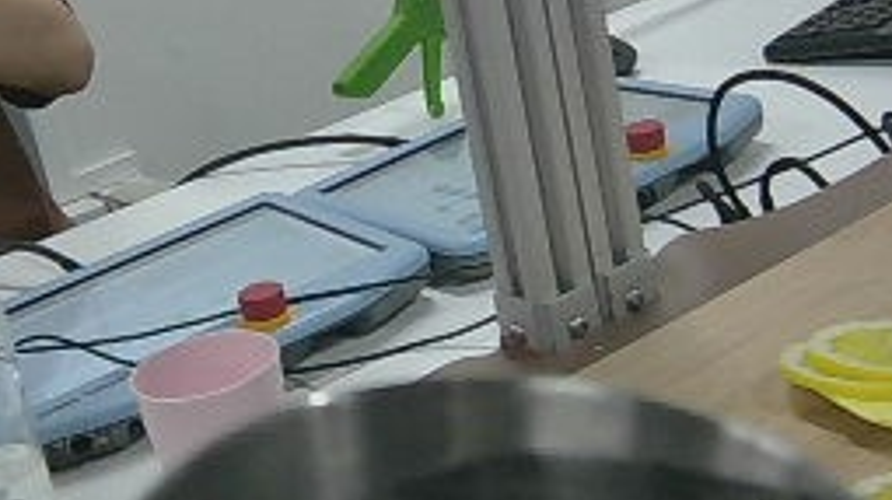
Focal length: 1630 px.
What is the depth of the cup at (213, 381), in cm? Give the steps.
Actual span ≈ 7.6 cm
Edge pixels: (145, 421), (275, 345)
Span in the image = √((275 − 145)² + (421 − 345)²) = 151 px
Distance = focal length × actual span / span in the image = 1630 × 7.6 / 151 = 82.0 cm
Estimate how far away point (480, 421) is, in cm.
30.3
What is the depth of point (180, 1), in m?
2.776
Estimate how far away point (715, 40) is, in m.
1.477
